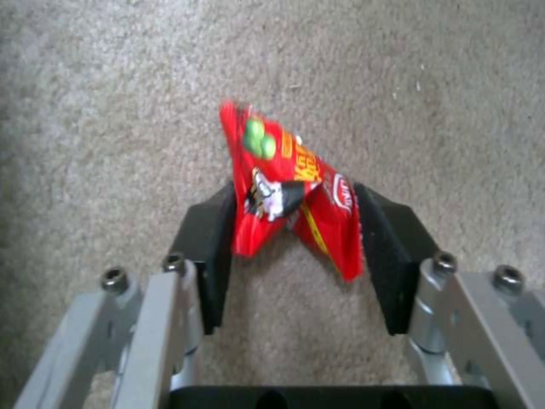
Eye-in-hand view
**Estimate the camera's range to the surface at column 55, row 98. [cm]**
The surface at column 55, row 98 sits about 13.4cm away.

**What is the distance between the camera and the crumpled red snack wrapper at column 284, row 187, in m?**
0.112m.

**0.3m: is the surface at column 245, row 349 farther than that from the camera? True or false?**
false

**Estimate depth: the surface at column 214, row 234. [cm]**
I'd estimate 9.2cm.

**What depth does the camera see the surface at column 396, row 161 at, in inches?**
Estimated at 5.5in.

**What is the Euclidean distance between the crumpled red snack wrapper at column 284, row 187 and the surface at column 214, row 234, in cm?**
Around 3.4cm.

